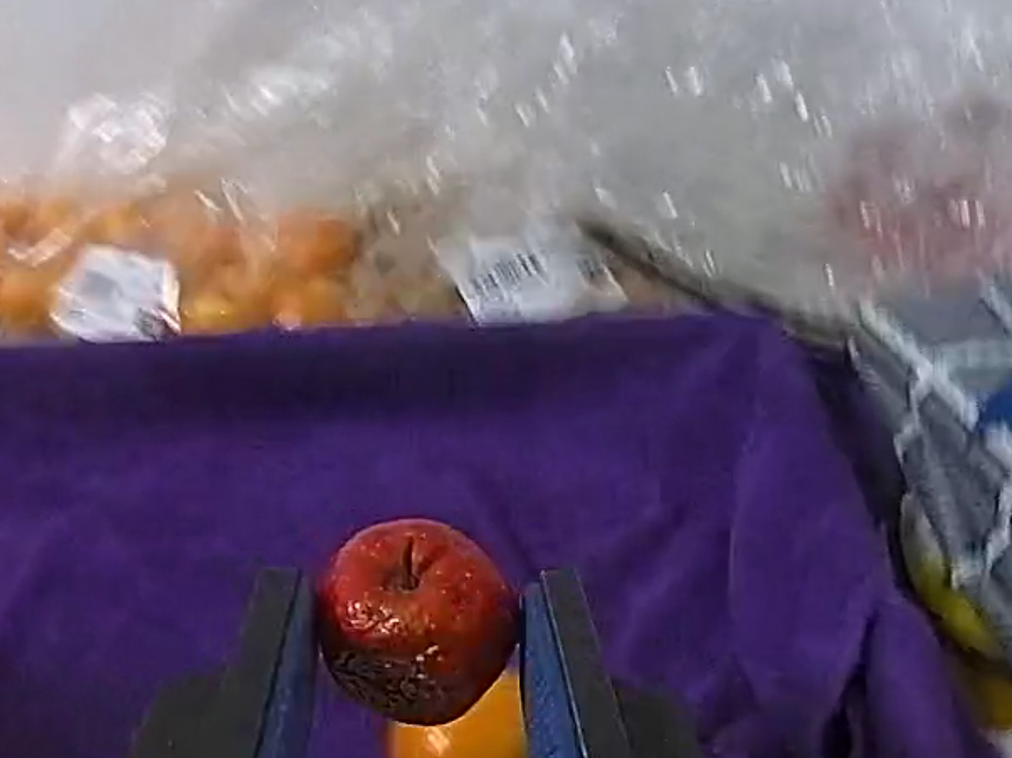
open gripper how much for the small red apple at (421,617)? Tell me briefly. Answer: 23mm wide.
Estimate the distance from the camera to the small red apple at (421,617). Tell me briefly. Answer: Estimated at 113mm.
